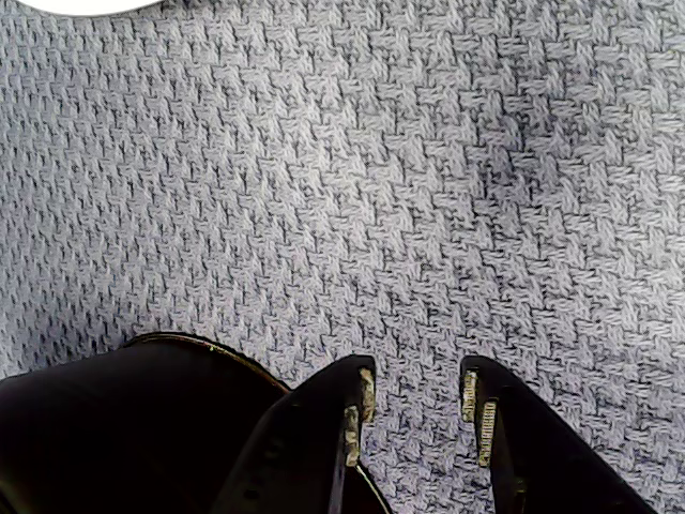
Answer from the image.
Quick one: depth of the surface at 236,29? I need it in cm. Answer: 16.1 cm
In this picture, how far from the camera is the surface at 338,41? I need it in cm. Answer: 15.0 cm
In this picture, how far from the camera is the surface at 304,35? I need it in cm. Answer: 15.3 cm
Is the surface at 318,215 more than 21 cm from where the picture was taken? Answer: nope
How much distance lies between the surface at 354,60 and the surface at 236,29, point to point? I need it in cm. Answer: 4.2 cm
